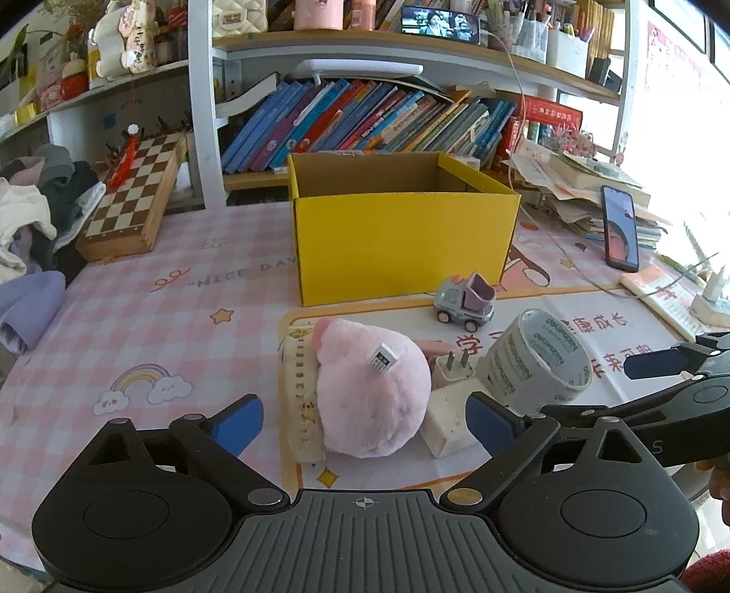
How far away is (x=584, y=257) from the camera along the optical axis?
0.479 metres

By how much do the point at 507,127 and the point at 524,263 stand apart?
0.425m

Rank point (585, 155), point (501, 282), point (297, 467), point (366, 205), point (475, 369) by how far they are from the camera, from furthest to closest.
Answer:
point (585, 155)
point (501, 282)
point (366, 205)
point (475, 369)
point (297, 467)

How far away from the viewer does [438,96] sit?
1.982ft

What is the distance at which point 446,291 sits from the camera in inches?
12.69

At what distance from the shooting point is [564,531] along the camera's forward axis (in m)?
0.044

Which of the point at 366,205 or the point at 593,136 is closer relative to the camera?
the point at 366,205

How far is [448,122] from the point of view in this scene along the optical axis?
0.629 metres

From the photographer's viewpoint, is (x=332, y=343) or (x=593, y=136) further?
(x=593, y=136)

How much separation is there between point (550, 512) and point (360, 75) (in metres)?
0.668

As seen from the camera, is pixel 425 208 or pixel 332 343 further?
pixel 425 208

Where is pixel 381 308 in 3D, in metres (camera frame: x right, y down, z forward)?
(0.015, -0.006, 0.348)

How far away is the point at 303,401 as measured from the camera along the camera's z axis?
18.7 centimetres

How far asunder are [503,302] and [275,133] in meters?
0.534

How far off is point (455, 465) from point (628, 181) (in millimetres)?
688

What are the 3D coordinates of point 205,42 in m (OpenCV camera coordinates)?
(-0.268, -0.455, 0.385)

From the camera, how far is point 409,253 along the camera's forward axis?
0.334m

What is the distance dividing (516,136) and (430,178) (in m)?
0.358

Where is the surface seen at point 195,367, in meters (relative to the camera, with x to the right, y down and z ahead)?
(-0.152, 0.047, 0.274)

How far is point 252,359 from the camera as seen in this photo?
0.286 m

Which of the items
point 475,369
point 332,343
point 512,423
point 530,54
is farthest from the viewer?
point 530,54

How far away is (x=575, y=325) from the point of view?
1.109ft

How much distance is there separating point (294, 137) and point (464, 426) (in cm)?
61.7
